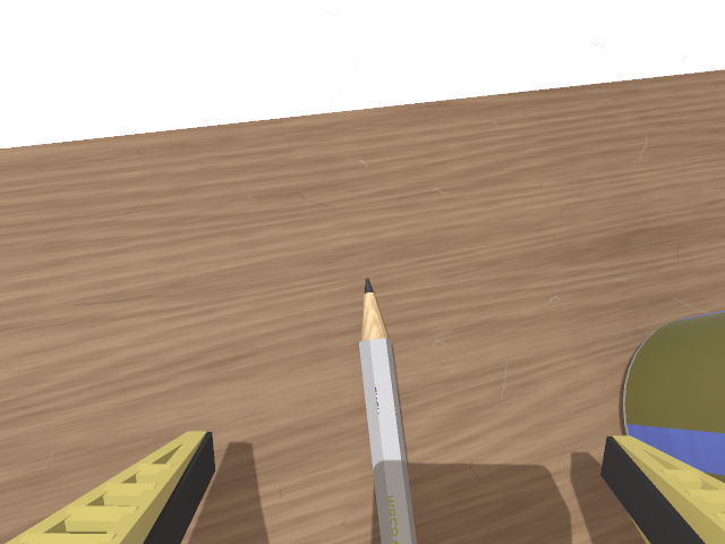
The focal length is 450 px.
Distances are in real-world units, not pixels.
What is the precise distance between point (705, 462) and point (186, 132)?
0.17 meters

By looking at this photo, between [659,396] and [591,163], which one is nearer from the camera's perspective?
[659,396]

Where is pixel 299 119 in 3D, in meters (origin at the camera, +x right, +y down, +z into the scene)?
(-0.021, -0.050, 0.147)

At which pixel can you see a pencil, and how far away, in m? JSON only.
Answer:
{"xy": [385, 427], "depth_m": 0.119}

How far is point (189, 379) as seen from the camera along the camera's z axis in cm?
12.2

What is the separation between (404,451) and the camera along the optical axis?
12.2 centimetres

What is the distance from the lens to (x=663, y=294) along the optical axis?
15.4 cm

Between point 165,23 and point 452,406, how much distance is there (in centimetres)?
15.3

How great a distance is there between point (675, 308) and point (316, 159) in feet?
0.43

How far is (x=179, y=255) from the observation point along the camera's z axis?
13.0 cm

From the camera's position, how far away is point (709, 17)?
0.19 m

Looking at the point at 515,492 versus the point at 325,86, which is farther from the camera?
the point at 325,86

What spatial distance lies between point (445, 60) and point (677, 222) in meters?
0.10

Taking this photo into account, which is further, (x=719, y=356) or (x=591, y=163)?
(x=591, y=163)

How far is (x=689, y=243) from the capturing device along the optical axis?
6.36 inches

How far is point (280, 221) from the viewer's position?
13.7 cm

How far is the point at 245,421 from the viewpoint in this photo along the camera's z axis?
0.12 meters

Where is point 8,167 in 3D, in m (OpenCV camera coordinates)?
(-0.101, -0.030, 0.128)
